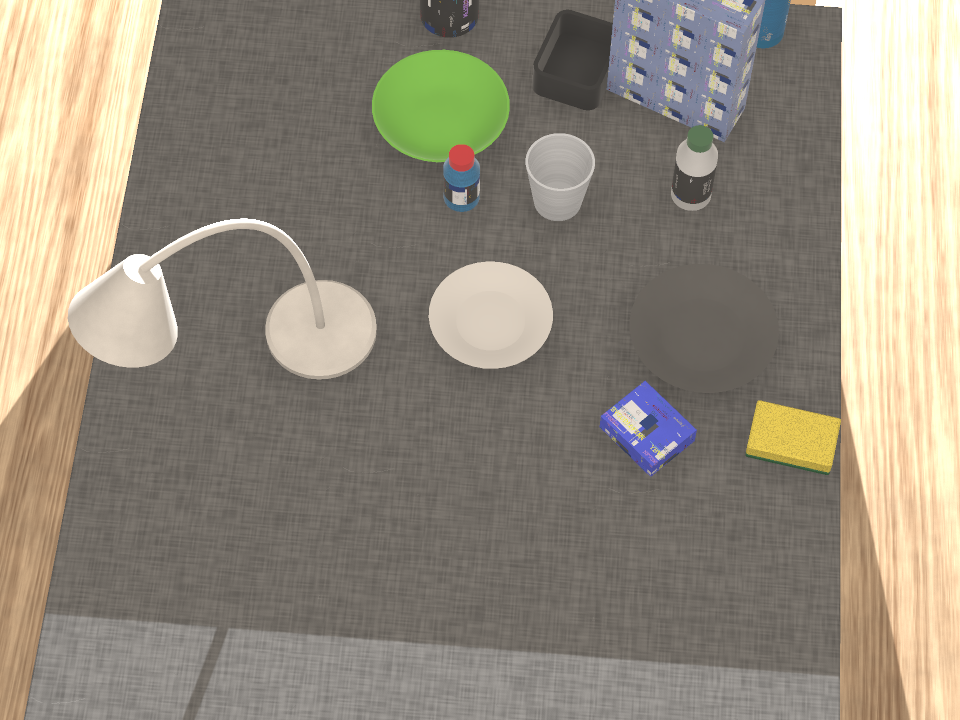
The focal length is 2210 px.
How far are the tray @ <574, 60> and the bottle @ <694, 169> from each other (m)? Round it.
0.3 m

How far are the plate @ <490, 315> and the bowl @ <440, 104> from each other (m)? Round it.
0.3 m

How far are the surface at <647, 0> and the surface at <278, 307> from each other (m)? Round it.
0.6 m

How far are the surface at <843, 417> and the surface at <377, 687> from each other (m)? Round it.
1.1 m

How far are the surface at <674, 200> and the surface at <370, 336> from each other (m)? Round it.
0.4 m

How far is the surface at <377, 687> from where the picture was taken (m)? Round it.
2.4 m

